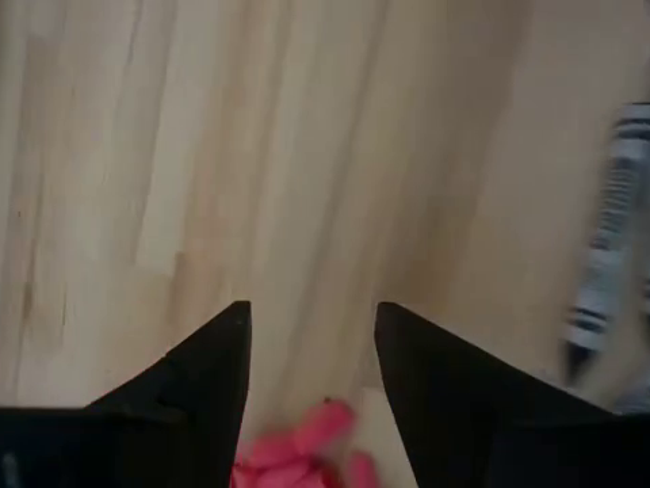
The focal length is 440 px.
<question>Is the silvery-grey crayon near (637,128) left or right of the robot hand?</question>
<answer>Right.</answer>
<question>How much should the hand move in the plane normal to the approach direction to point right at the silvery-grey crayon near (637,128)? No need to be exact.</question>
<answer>Right 10 cm; up 4 cm.</answer>
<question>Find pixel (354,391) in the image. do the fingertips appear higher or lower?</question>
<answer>Higher.</answer>
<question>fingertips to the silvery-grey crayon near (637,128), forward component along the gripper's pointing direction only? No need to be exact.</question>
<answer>4 cm.</answer>
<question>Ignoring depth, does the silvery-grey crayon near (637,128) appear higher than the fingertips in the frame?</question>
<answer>Yes.</answer>
